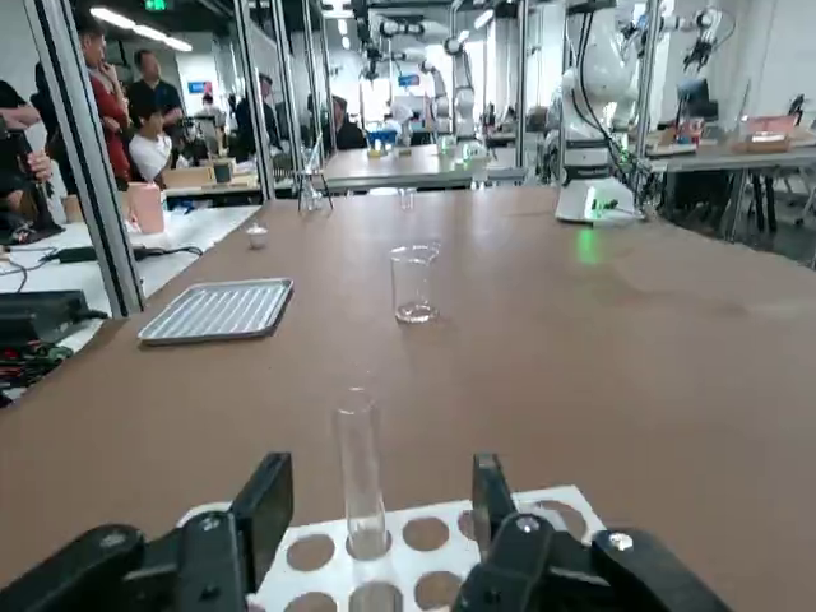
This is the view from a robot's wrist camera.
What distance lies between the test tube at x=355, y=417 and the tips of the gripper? 52 millimetres
